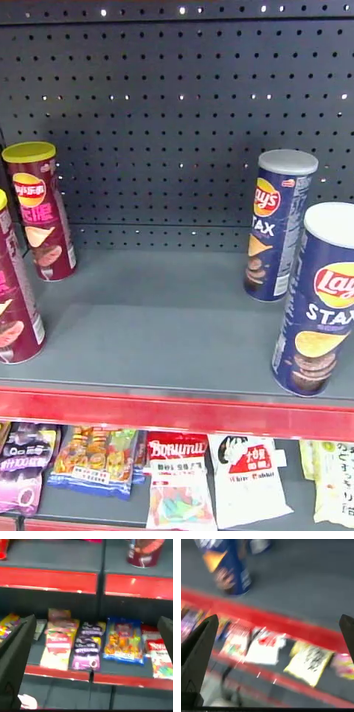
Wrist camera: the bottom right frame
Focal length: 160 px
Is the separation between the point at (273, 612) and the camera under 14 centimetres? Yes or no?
No
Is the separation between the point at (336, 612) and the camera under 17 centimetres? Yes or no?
No
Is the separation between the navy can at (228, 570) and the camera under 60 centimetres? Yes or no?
Yes
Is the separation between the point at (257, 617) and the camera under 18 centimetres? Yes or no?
No
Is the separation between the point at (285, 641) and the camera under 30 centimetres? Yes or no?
No
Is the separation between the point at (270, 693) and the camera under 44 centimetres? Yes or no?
No
